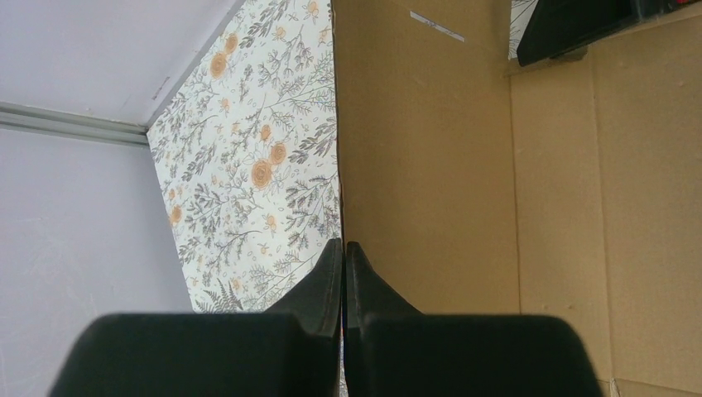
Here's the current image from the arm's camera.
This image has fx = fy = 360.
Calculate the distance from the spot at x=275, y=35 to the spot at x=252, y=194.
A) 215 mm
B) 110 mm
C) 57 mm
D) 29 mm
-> A)
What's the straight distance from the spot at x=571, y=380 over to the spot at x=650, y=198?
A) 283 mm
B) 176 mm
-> A)
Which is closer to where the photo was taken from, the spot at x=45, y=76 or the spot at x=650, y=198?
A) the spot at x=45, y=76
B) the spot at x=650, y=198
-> B)
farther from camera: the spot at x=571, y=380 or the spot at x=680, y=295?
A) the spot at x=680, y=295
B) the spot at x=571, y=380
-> A)
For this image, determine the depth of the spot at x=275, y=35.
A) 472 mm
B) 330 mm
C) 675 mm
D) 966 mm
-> A)
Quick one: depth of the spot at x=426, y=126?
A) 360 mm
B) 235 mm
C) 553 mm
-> B)
